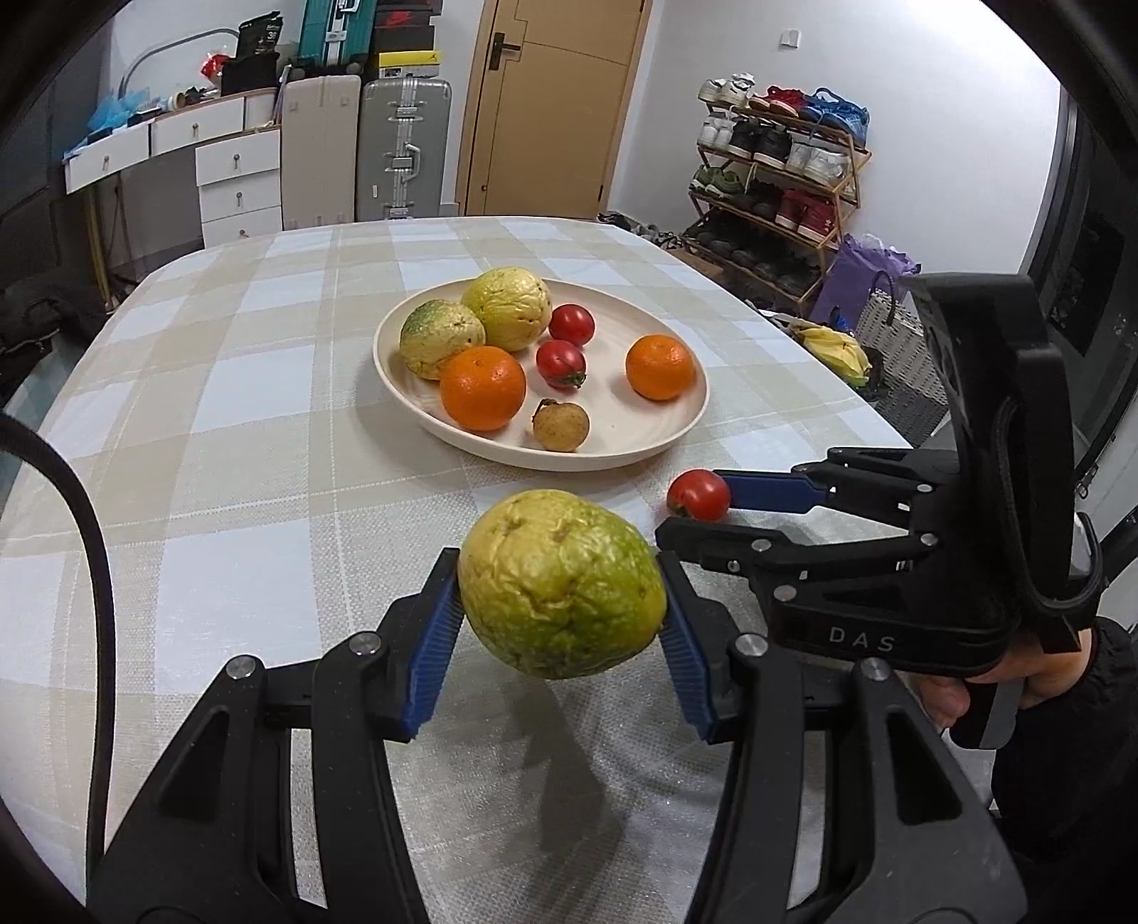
**Question:** Output the position of the guava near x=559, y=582 relative to the camera: x, y, z in inches, axes x forward, y right, z down.
**Answer:** (3.3, 0.0, 1.1)

